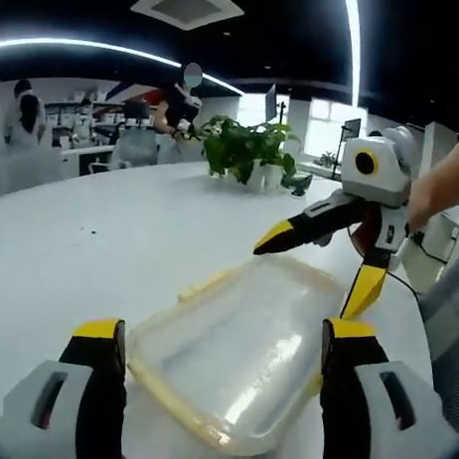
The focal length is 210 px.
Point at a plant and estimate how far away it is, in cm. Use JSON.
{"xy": [233, 145], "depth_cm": 66.9}
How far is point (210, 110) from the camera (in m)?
5.701
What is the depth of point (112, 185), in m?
0.650
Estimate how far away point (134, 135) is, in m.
2.218
